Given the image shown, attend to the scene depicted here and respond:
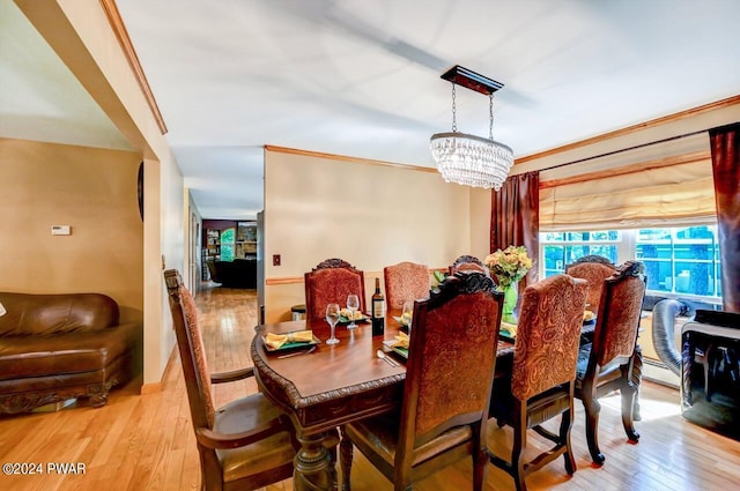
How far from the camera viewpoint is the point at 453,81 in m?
2.21

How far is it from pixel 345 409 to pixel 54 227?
3750mm

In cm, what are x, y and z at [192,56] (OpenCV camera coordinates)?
(-105, -113, 195)

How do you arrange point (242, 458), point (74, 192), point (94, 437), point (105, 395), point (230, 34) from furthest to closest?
1. point (74, 192)
2. point (105, 395)
3. point (94, 437)
4. point (230, 34)
5. point (242, 458)

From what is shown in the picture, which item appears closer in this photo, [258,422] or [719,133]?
[258,422]

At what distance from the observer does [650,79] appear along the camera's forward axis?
2.26 metres

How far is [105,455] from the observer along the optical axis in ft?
6.73

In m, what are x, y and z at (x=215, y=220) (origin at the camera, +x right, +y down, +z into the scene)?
(-6.08, -1.00, 12.91)

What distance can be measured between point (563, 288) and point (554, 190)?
2.68 m

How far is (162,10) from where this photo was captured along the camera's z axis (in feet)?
5.13

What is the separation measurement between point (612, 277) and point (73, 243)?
4653 mm

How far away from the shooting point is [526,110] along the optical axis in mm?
2783

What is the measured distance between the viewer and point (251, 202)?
8086mm

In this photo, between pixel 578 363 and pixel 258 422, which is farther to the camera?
pixel 578 363

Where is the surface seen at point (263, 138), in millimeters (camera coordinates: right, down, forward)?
(-1116, -1122, 3422)

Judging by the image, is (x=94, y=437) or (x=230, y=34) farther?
(x=94, y=437)

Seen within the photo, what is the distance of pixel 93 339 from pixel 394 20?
3352 millimetres

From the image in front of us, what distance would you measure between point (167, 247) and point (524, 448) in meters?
3.44

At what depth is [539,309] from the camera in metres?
1.54

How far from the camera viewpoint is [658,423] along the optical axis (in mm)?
2398

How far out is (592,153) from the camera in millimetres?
3514

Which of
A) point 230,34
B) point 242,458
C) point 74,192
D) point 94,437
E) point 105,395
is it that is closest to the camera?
point 242,458

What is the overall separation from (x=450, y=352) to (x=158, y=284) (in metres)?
2.84
